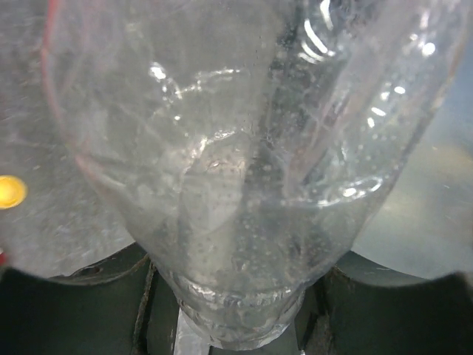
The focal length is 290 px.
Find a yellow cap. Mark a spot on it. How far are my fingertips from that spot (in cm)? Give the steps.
Where the fingertips would meet: pixel (237, 216), depth ~ 14.9 cm
Yellow cap: pixel (13, 188), depth ~ 27.6 cm
Forward = object depth - fingertip depth = 27.6 - 14.9 = 12.7 cm
Right of the fingertips ~ -21.7 cm
Down from the fingertips ~ -0.9 cm
Distance = sqrt(forward**2 + right**2 + down**2) = sqrt(12.7**2 + (-21.7)**2 + (-0.9)**2) = 25.2 cm
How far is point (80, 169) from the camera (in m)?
0.301
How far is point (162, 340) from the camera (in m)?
0.097
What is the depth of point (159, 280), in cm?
9.4
